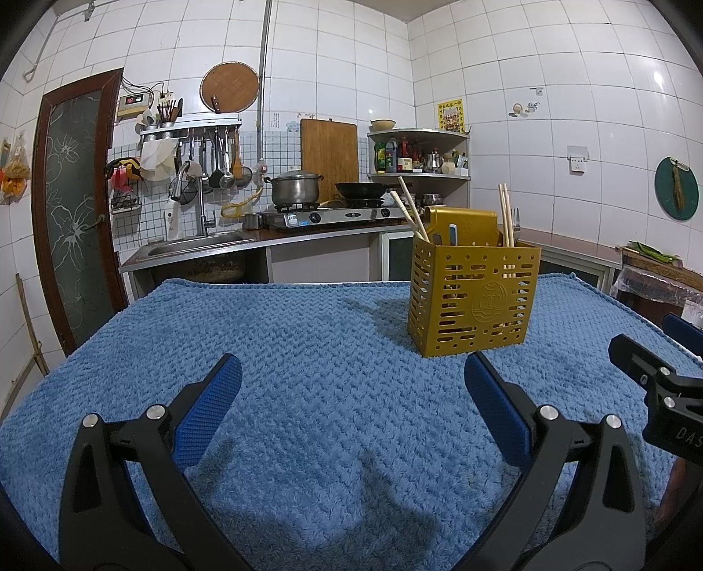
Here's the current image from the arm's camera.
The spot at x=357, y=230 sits 126 centimeters from the camera.
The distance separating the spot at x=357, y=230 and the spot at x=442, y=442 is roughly 114 centimeters.
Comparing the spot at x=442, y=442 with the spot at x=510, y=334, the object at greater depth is the spot at x=510, y=334.
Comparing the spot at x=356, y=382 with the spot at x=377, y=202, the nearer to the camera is the spot at x=356, y=382.
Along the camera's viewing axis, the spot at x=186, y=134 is 110 centimeters out.
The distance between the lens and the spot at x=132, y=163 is 91 centimeters.
